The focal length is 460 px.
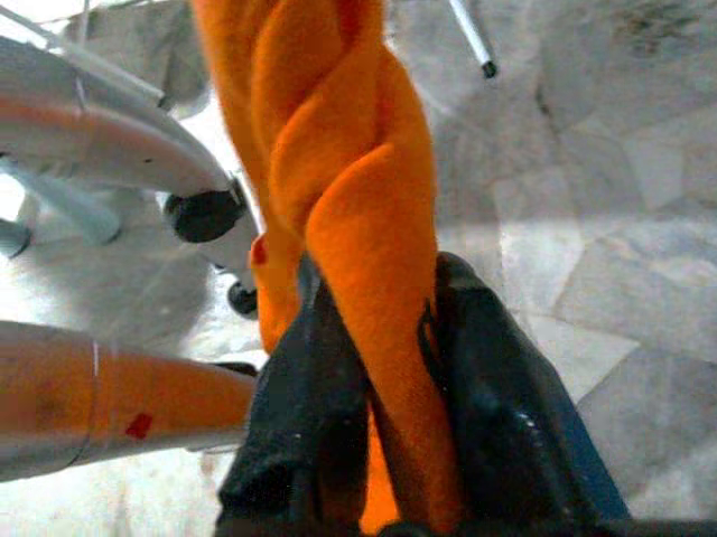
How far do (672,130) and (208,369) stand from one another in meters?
0.987

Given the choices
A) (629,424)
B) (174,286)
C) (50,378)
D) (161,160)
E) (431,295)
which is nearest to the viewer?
(431,295)

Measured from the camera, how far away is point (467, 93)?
100.8cm

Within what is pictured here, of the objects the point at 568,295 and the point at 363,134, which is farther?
the point at 568,295

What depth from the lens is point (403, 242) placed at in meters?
0.062

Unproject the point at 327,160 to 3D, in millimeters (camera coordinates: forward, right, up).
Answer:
(65, -4, 15)

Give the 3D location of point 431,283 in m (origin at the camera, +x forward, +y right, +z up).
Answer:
(0.065, 0.010, -0.003)

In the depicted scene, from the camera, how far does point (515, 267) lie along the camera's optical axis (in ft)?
2.808

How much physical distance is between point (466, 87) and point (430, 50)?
14.0cm

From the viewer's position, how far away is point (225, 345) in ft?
2.940

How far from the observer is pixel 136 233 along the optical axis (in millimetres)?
1043

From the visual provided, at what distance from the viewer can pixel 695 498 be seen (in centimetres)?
68.7

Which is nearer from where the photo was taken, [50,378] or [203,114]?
[50,378]

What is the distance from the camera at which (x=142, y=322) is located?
0.951 m

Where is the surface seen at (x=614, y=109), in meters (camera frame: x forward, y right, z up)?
(0.945, 0.535, 0.323)

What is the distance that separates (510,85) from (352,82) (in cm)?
106.0

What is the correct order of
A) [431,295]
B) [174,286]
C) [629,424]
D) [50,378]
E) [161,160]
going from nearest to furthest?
[431,295]
[50,378]
[161,160]
[629,424]
[174,286]

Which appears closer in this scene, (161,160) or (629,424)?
(161,160)

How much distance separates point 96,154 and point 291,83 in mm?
415

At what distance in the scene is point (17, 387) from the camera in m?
0.273

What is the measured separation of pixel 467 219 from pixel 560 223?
176 millimetres

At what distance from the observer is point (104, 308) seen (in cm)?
97.9

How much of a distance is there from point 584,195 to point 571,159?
0.273 feet
